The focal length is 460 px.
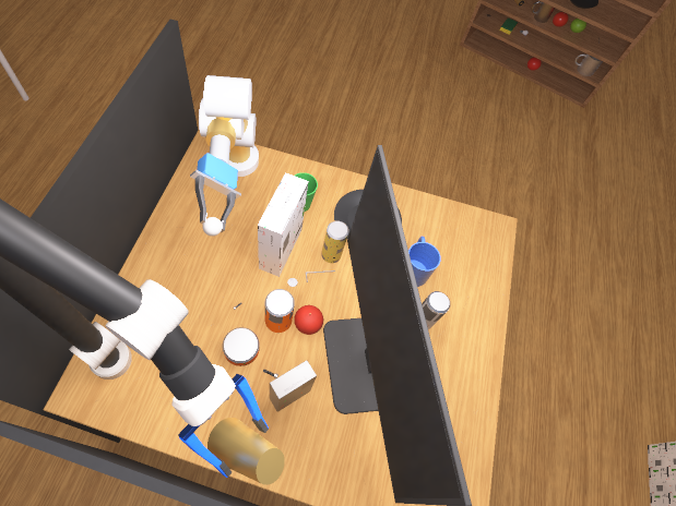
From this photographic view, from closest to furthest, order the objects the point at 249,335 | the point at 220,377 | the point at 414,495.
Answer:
the point at 220,377 < the point at 414,495 < the point at 249,335

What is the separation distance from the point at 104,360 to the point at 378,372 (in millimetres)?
574

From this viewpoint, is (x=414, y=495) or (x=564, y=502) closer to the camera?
(x=414, y=495)

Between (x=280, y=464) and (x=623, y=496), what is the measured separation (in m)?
1.592

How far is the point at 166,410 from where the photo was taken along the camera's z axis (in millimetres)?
995

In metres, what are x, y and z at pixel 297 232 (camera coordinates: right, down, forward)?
(-0.106, -0.052, 1.201)

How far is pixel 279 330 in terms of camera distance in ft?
3.596

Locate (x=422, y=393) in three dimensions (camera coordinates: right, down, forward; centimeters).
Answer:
(12.6, 21.4, 72.2)

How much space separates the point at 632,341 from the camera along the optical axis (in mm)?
1979

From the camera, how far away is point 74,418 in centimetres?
95.9

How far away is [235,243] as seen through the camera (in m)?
1.209

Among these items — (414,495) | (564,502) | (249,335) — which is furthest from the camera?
(564,502)

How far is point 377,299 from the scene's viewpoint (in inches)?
36.72

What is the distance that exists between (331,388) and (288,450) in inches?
6.43

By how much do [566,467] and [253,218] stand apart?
1404 millimetres

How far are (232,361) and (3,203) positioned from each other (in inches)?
25.82

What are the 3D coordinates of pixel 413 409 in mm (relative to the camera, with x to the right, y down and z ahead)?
(120, 254, 767)

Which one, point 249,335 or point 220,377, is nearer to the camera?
point 220,377

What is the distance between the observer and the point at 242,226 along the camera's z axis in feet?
4.058

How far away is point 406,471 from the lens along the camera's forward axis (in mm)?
825

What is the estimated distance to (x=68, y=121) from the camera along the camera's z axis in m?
2.114

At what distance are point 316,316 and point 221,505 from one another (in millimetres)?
440
